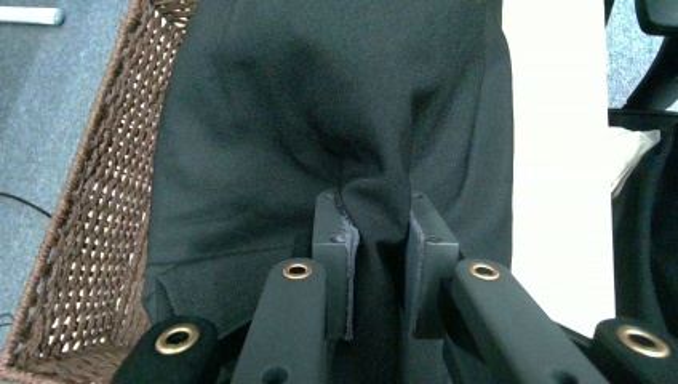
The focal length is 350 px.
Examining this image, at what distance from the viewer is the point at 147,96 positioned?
38.8cm

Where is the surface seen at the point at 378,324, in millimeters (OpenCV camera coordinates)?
(10, 33, 86)

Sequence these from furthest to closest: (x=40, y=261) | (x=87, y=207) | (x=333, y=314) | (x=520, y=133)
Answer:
1. (x=520, y=133)
2. (x=87, y=207)
3. (x=40, y=261)
4. (x=333, y=314)

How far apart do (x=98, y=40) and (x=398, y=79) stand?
5.773ft

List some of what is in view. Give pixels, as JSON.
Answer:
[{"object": "black woven-fabric garment", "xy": [336, 120]}]

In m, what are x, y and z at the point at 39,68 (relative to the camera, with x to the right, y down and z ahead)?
(-1.235, -0.511, 1.423)

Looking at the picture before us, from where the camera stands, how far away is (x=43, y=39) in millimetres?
1464

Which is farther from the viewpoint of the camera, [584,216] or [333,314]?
[584,216]

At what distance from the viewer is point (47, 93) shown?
54.22 inches

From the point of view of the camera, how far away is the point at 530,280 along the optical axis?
0.336 m

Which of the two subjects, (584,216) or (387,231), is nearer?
(387,231)

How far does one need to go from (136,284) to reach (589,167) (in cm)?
50.9

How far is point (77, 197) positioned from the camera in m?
0.319

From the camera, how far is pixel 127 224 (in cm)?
38.3

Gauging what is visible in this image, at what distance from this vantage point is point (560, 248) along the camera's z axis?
0.339 metres

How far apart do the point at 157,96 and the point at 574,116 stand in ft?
1.536

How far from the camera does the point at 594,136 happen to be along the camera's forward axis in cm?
36.1

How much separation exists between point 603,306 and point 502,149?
0.895 feet
